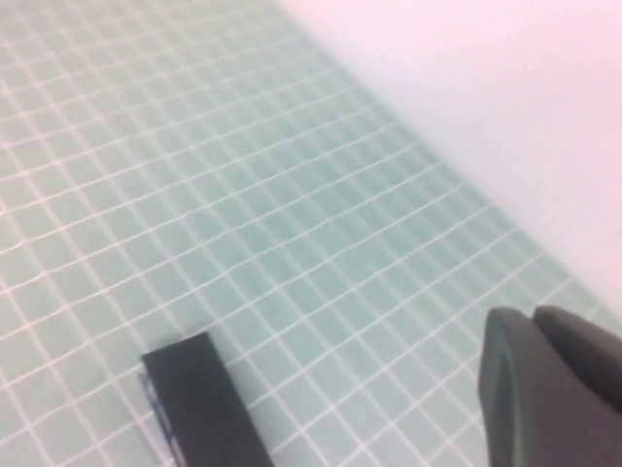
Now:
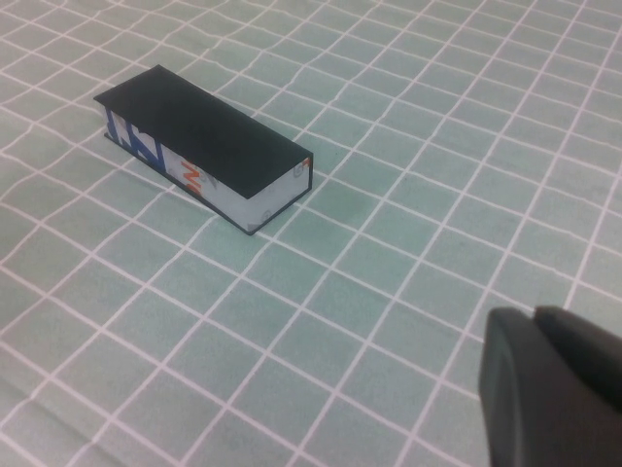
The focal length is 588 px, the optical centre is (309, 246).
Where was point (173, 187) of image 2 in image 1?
[173, 457]
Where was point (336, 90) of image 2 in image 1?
[347, 388]
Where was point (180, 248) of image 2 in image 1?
out of view
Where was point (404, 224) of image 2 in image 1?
out of view
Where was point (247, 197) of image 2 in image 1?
out of view
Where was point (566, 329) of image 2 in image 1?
on the gripper
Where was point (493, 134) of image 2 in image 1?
out of view
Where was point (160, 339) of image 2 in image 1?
out of view
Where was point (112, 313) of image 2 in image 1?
out of view
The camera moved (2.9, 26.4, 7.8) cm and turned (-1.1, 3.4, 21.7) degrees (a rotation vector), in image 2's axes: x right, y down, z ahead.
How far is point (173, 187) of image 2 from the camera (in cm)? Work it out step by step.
Same point in image 1: (173, 457)
Lens distortion: small
Corrected for the turn = (173, 457) rotated by (1.1, -3.4, -21.7) degrees = (224, 489)
Disparity in y = 489 - 187 = 302 px
Pixels from centre = 489 - 246 = 243 px
Depth = (focal length * move down - pixels from centre * move ahead) / disparity = (588 * 26.4 - 243 * 7.8) / 302 = (15523.2 - 1895.4) / 302 = 13627.8 / 302 = 45.1 cm
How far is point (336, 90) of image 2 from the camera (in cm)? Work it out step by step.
Same point in image 1: (347, 388)
Lens distortion: small
Corrected for the turn = (347, 388) rotated by (1.1, -3.4, -21.7) degrees = (360, 358)
Disparity in y = 358 - 90 = 268 px
Pixels from centre = 358 - 246 = 112 px
Depth = (focal length * move down - pixels from centre * move ahead) / disparity = (588 * 26.4 - 112 * 7.8) / 268 = (15523.2 - 873.6) / 268 = 14649.6 / 268 = 54.7 cm
